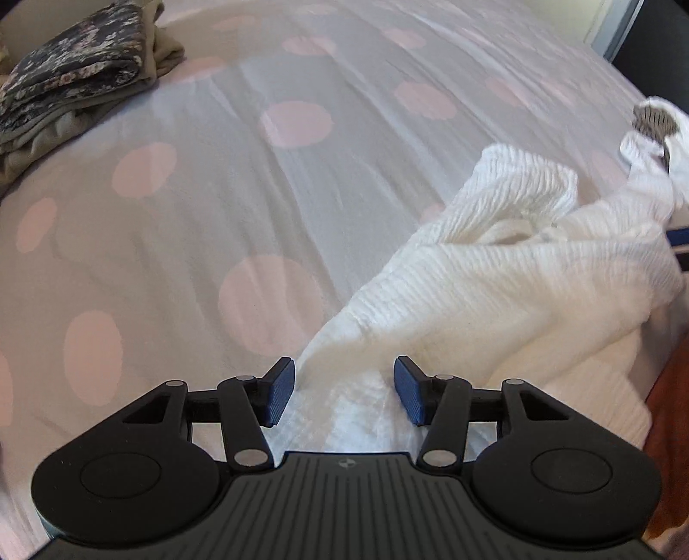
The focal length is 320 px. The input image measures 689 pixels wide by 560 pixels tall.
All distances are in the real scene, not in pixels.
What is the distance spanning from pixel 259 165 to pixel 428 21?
481mm

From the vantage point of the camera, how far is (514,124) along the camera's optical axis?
315 millimetres

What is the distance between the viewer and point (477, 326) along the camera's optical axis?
0.485 feet

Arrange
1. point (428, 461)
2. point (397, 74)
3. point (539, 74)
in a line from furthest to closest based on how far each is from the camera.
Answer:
point (539, 74) → point (397, 74) → point (428, 461)

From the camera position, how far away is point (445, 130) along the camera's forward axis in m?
0.29

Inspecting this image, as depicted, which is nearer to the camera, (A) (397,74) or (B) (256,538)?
(B) (256,538)

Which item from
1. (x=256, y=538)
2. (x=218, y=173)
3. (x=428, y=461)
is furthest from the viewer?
(x=218, y=173)

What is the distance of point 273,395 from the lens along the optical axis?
4.45 inches

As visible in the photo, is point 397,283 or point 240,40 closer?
point 397,283

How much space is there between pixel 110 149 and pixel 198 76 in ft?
0.47

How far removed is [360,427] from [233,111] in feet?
1.01

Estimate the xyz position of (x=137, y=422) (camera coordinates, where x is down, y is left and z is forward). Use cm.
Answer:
(3.8, 5.9, 7.1)

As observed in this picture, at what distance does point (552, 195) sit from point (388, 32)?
0.37m

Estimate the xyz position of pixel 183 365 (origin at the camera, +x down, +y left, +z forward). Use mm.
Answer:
(50, 107, 188)

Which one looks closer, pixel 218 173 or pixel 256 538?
pixel 256 538

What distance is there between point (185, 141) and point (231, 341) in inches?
8.02

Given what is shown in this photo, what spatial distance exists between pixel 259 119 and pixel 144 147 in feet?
0.40

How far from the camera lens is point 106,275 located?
20.5 cm

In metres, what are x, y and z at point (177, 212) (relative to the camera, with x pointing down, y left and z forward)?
(-0.062, 0.137, 0.230)

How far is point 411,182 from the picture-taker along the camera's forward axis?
10.19 inches

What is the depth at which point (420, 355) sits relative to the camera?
15.1 centimetres

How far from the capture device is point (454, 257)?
0.571 feet

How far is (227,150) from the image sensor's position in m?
0.26
